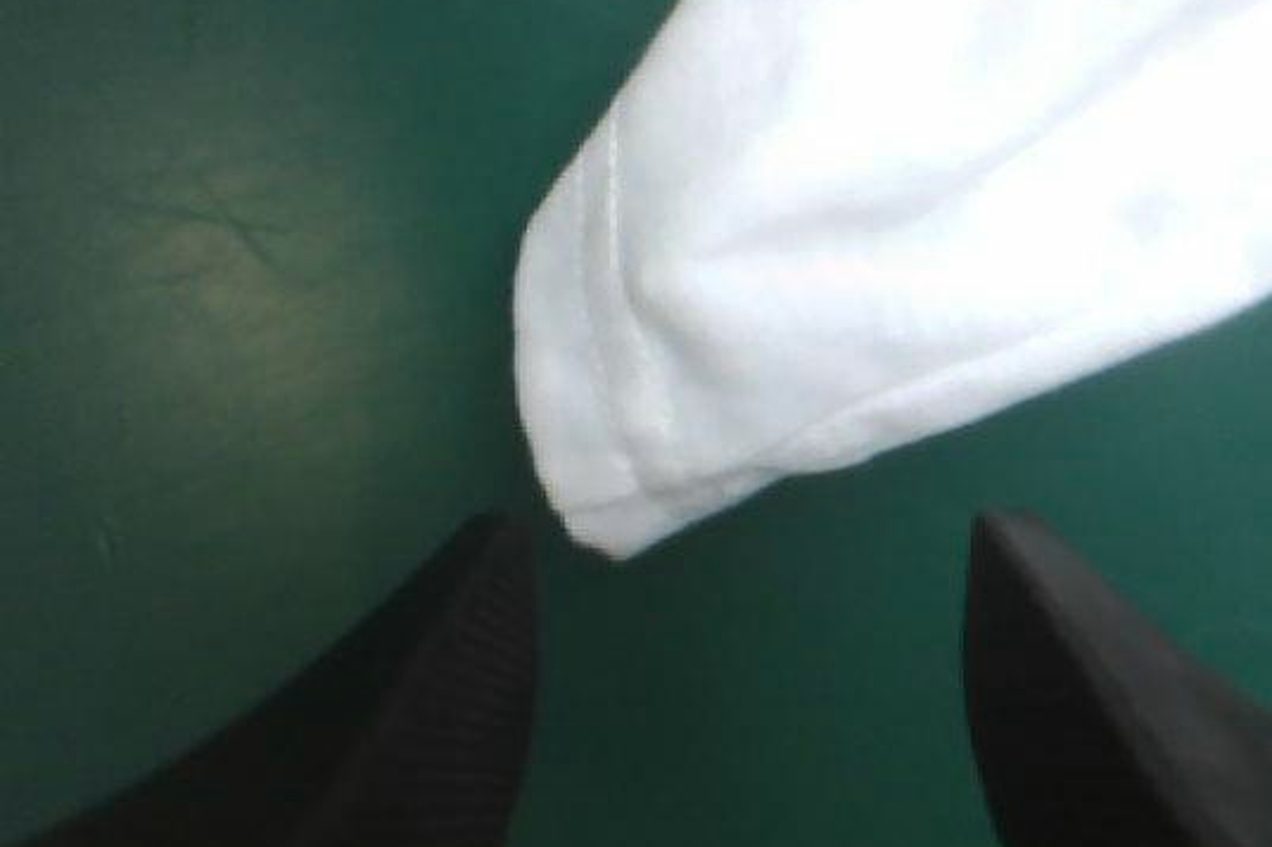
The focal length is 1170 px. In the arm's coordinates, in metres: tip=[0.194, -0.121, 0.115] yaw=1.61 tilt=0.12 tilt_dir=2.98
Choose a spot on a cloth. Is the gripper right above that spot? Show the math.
Cloth: pixel (1061, 60)
Going straight down, the gripper lands at: (756, 492)
Offset right in the image ≈ 0.038 m
Offset up in the image ≈ 0.052 m
Image right, in the arm's axes = (cos(yaw), sin(yaw)) = (cos(1.61), sin(1.61)) = (-0.039, 0.999)
Image up, in the arm's axes = (-sin(yaw), cos(yaw)) = (-0.999, -0.039)
Move = offset right × image right + offset up × image up = 0.038 × (-0.039, 0.999) + 0.052 × (-0.999, -0.039) = (-0.053, 0.036) m
Goal = tip + move = (0.194, -0.121) + (-0.053, 0.036) = (0.141, -0.085) m
Length of the move = √((-0.053)² + 0.036²) = 0.064 m
Lined up (within 0.02 m)? 0.064 ≥ 0.02, so no
